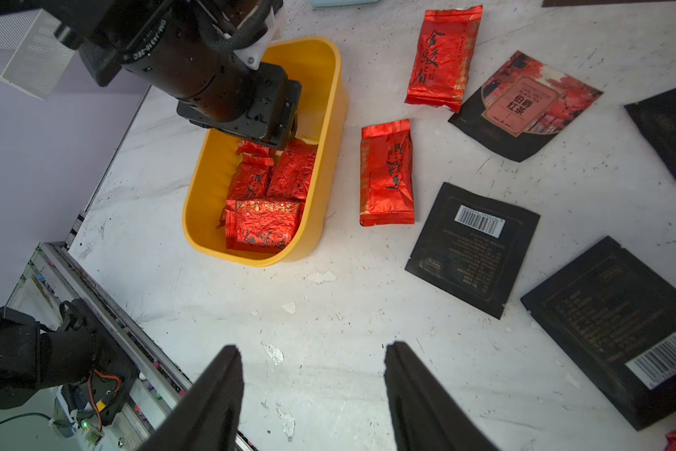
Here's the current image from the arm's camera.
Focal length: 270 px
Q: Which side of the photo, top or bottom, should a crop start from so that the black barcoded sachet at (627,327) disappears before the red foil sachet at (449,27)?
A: bottom
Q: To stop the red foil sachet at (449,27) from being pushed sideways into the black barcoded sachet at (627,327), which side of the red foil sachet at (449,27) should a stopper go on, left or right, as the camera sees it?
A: right
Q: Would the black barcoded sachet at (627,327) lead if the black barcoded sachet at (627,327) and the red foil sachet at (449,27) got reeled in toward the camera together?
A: yes
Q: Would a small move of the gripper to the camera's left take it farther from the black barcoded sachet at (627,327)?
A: yes
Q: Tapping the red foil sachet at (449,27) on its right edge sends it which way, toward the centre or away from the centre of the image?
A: toward the centre
